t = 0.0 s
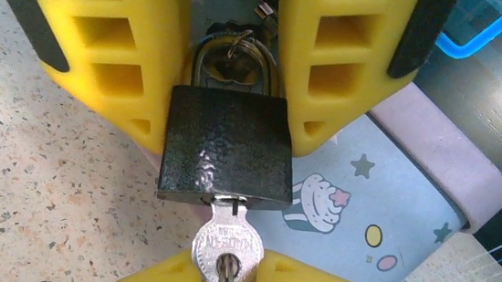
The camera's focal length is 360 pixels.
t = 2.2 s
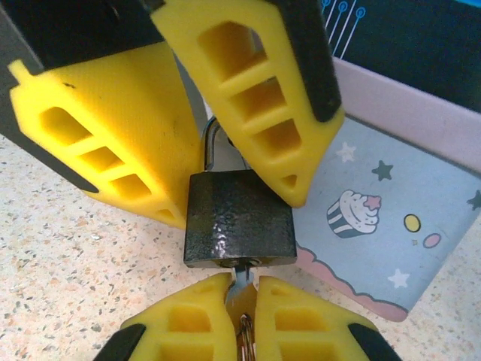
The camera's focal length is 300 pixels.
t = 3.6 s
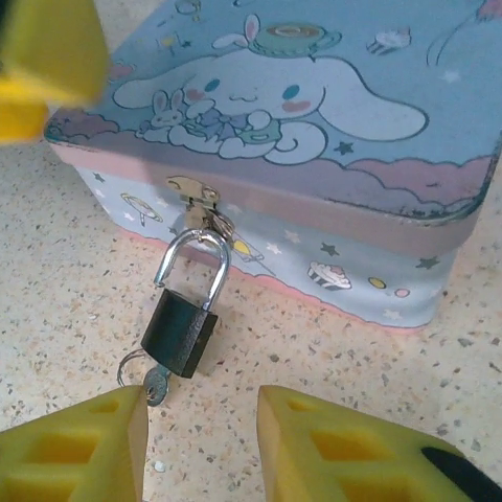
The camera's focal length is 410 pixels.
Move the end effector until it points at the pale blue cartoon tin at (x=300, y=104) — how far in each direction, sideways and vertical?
3.5 centimeters right, then 5.6 centimeters up.

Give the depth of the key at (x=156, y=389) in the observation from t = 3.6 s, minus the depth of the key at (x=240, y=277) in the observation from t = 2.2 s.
8.8 centimeters.

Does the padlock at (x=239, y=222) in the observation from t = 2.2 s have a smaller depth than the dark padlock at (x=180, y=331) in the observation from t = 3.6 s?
Yes.

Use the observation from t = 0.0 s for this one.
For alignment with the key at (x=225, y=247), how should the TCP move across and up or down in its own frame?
0.1 centimeters left, then 1.4 centimeters up.

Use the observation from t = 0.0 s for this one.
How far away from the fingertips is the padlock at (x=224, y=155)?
3.2 centimeters.

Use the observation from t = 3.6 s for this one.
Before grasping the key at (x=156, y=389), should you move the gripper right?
No.

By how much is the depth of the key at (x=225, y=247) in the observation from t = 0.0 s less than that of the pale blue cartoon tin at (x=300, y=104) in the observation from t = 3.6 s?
6.1 centimeters.

